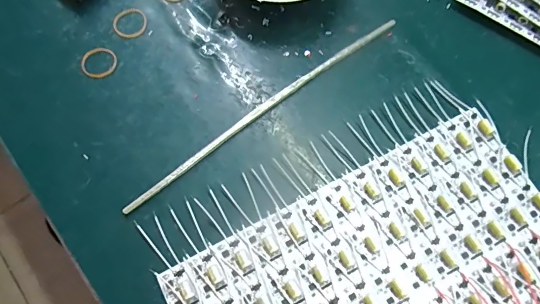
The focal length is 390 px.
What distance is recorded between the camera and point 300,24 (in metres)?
0.36

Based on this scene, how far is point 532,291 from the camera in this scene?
11.22 inches

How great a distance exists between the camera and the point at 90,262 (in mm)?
291

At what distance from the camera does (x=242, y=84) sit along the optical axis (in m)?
0.33

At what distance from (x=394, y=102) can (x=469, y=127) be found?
6.5 cm

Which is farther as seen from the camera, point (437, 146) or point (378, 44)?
point (378, 44)

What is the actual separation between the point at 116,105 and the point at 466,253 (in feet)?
0.99

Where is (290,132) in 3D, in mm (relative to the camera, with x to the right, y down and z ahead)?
(17, -16, 322)

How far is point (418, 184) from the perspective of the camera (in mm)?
309

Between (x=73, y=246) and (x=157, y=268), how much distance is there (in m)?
0.07

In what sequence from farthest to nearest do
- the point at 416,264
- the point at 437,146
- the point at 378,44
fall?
the point at 378,44, the point at 437,146, the point at 416,264

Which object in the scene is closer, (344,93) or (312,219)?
(312,219)

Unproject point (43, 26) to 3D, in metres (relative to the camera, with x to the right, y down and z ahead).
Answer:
(-0.203, -0.113, 0.350)

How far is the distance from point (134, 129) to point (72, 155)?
0.05 m

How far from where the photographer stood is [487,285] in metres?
0.28

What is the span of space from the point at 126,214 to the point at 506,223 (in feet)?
0.96

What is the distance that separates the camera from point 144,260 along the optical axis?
28.8 centimetres

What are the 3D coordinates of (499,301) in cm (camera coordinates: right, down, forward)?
(16.6, 10.8, 28.2)

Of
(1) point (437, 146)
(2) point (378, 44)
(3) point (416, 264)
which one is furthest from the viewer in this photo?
(2) point (378, 44)

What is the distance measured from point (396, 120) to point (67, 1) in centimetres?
31.3

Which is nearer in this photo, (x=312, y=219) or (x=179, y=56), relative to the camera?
(x=312, y=219)

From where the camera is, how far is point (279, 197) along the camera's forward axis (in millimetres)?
301

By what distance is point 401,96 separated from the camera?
1.092 ft
